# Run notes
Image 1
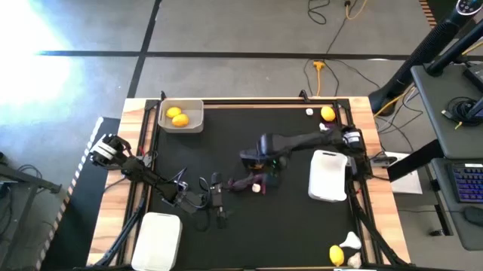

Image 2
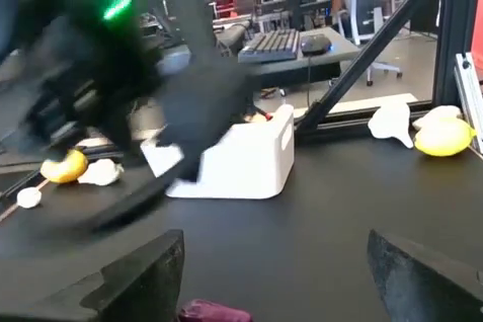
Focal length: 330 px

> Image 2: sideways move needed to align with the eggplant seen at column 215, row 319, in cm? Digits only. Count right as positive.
-4
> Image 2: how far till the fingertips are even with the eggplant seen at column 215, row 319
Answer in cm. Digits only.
11
